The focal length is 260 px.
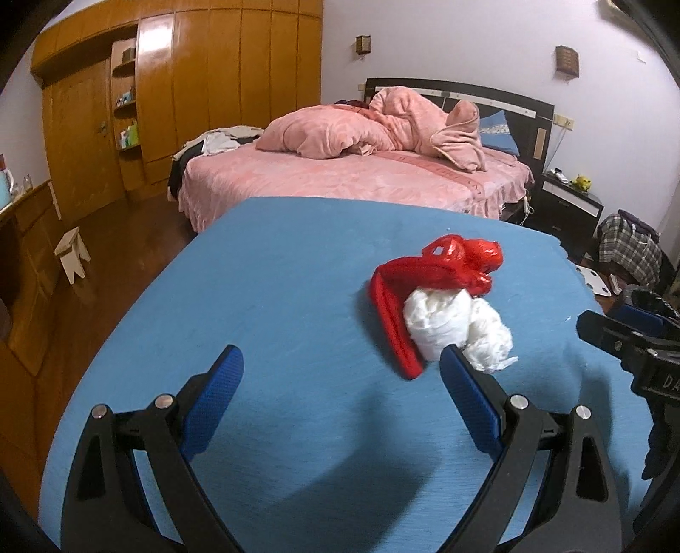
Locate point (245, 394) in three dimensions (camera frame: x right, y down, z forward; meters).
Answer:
(-0.066, 0.078, 0.157)

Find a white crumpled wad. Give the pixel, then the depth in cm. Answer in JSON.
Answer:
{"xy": [454, 328], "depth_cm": 15.0}

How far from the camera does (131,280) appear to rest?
3.734 ft

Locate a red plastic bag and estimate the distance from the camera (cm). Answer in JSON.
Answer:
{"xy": [471, 259], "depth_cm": 24.2}

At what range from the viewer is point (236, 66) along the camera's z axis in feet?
6.506

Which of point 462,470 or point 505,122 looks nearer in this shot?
point 462,470

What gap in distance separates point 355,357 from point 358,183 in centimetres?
57.0

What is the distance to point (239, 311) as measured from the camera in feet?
0.722

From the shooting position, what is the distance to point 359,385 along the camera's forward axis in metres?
0.168

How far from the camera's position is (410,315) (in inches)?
6.52

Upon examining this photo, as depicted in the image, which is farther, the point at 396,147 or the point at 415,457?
the point at 396,147

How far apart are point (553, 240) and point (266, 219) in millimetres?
513

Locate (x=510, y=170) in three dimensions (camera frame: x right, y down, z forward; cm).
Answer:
(101.3, -65.8, 123.6)

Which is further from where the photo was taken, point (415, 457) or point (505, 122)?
point (505, 122)

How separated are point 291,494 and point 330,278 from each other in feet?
0.641

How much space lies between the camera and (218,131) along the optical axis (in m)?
1.288

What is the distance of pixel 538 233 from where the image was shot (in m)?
0.382

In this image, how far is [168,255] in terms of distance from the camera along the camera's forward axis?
1.346 meters

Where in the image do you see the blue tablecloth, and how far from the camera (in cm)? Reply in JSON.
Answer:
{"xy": [263, 297], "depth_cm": 23.6}

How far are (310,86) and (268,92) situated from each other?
0.641 meters
